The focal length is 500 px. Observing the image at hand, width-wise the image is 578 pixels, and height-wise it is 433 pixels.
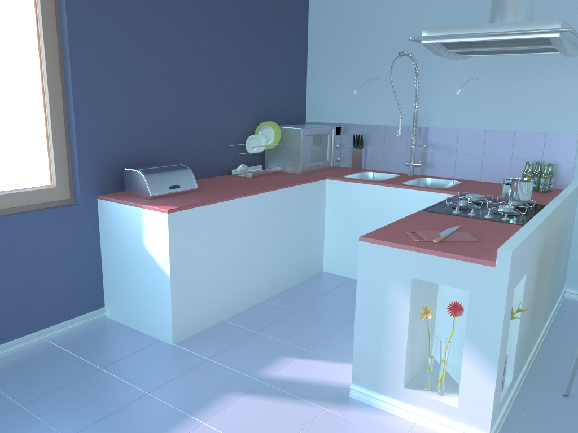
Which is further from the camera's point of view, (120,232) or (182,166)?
(182,166)

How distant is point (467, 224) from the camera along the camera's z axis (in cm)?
235

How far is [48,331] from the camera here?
2.74 m

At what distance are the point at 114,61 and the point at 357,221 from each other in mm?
1941

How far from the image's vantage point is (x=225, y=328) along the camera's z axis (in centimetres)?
292

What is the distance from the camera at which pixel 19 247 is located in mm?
2557

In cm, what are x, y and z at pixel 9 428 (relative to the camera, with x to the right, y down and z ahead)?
(-112, 85, 201)

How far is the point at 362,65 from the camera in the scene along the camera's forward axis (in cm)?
408

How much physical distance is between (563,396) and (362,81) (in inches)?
107

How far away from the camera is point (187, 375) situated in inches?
95.2

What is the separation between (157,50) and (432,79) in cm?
201

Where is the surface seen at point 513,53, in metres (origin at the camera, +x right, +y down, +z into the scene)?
(1.18, -0.86, 2.63)

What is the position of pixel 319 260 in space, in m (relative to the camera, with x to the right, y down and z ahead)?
(0.24, 0.34, 3.86)

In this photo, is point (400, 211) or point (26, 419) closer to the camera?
point (26, 419)

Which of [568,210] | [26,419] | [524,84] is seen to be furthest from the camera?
[524,84]

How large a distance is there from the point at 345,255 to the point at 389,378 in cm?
169

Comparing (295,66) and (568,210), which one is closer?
(568,210)

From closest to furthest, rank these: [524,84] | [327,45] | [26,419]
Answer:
[26,419]
[524,84]
[327,45]

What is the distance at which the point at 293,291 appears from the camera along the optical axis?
350cm

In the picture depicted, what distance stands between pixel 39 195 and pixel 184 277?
0.87 m

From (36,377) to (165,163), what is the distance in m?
1.47

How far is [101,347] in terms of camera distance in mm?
2675

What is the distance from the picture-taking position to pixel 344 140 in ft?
14.1
